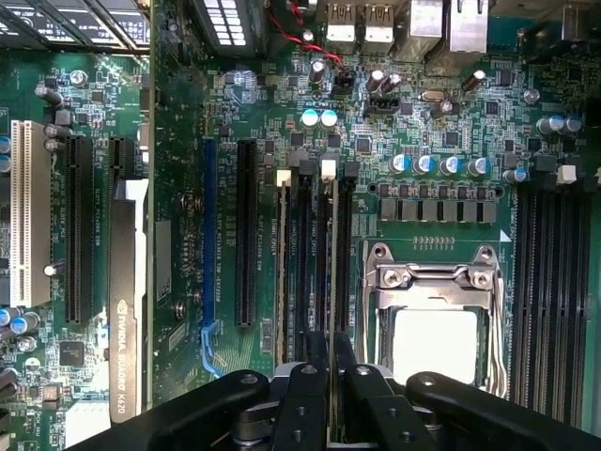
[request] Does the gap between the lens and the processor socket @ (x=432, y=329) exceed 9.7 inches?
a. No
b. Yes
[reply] a
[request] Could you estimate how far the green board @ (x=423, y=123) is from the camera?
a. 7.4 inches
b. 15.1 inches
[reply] a
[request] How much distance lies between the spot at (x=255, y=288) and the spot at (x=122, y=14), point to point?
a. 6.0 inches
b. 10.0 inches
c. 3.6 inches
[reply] a
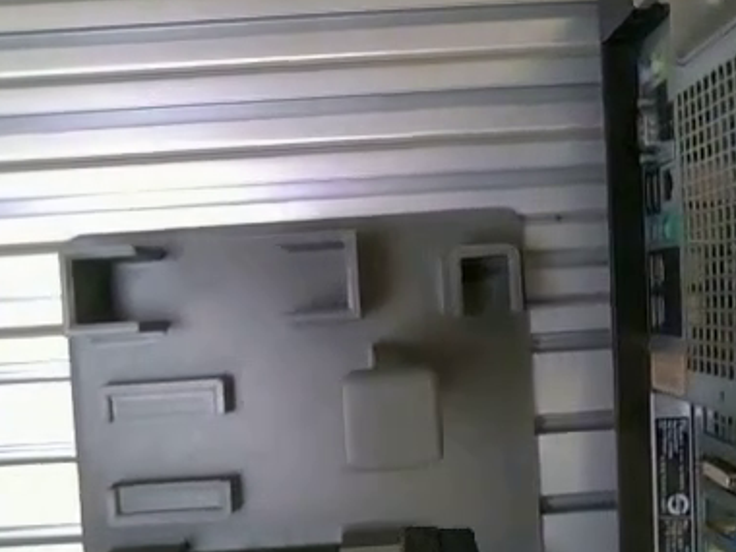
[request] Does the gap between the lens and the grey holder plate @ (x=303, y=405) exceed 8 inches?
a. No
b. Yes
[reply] b
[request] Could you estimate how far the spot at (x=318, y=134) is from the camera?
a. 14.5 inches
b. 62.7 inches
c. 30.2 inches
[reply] a
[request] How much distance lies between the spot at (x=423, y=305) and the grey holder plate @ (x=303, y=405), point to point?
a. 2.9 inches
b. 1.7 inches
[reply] a
